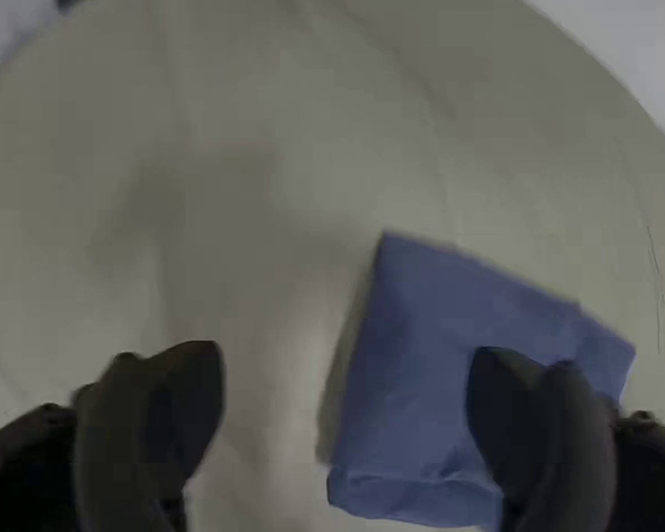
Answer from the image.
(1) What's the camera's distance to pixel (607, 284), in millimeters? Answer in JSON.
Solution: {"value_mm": 303}
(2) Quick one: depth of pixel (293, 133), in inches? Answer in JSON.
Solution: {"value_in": 9.2}
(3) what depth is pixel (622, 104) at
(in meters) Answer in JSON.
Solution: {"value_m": 0.539}
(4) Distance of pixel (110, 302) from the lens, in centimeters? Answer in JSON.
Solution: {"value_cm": 17.5}
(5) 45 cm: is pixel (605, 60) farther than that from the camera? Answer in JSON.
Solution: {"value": true}
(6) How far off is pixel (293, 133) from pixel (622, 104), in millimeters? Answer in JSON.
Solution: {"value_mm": 918}
